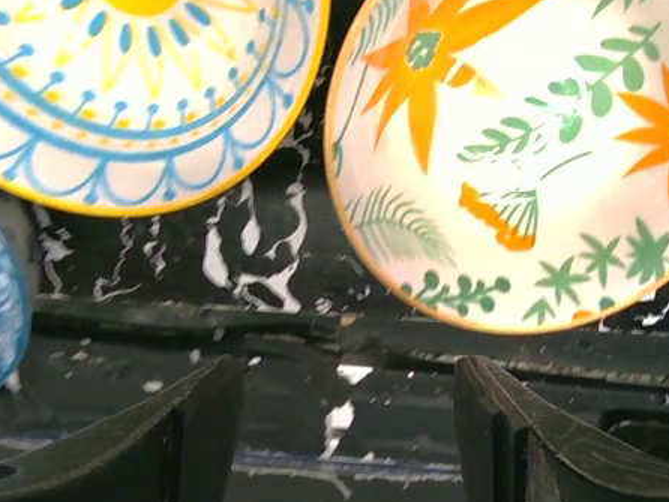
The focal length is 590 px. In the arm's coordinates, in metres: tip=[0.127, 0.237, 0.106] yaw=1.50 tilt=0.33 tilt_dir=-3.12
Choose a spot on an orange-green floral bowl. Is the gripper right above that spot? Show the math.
Orange-green floral bowl: at (551, 107)
Spot straight below the gripper: (361, 215)
Error right in the picture ~ 0.065 m
Error up in the picture ~ 0.045 m
Picture right, in the arm's axes = (cos(yaw), sin(yaw)) = (cos(1.50), sin(1.50)) = (0.071, 0.997)
Picture up, in the arm's axes = (-sin(yaw), cos(yaw)) = (-0.997, 0.071)
Move = error right * picture right + error up * picture up = 0.065 * (0.071, 0.997) + 0.045 * (-0.997, 0.071) = (-0.040, 0.068) m
New position = tip + move = (0.127, 0.237) + (-0.040, 0.068) = (0.087, 0.305) m
Distance to move = sqrt((-0.040)**2 + 0.068**2) = 0.079 m
Lined up (within 0.02 m)? 0.079 >= 0.02, so no
